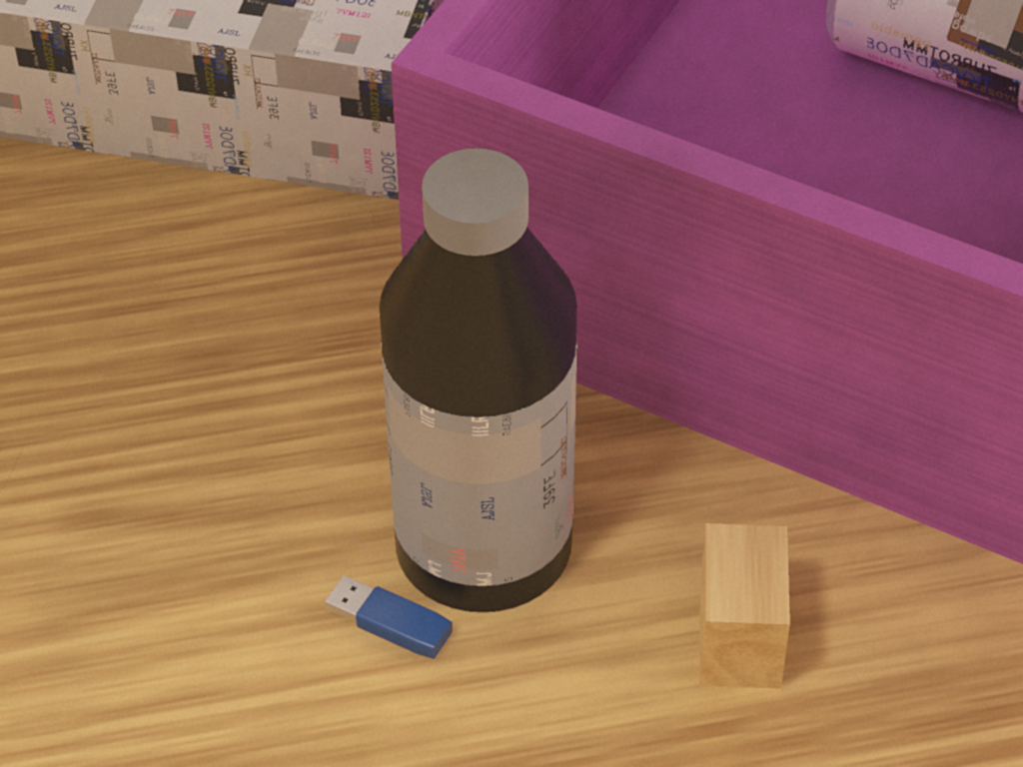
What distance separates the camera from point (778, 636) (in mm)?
765

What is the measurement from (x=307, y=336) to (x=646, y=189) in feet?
0.529

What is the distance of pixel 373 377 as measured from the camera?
87.4 cm

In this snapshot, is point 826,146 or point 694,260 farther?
point 826,146

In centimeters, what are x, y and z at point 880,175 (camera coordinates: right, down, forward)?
(13.9, -7.8, 93.4)

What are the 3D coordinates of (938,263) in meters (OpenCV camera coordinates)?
(0.128, -0.036, 0.743)

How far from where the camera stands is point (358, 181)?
36.52 inches

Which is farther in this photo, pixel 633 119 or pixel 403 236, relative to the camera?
pixel 633 119

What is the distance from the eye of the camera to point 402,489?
0.780m

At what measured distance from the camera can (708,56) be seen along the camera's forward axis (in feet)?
3.210

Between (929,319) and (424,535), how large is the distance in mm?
172

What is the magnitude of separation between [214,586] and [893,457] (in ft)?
0.744

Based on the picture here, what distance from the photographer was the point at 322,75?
0.891 meters

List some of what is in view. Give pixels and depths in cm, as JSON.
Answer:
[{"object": "block", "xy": [744, 605], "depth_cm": 76.5}, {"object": "bottle", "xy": [480, 392], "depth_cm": 72.4}]

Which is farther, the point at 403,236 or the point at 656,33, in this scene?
the point at 656,33

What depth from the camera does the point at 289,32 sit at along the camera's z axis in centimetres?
89.4

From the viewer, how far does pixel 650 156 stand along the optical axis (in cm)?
77.4

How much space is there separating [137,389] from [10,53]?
0.144 metres
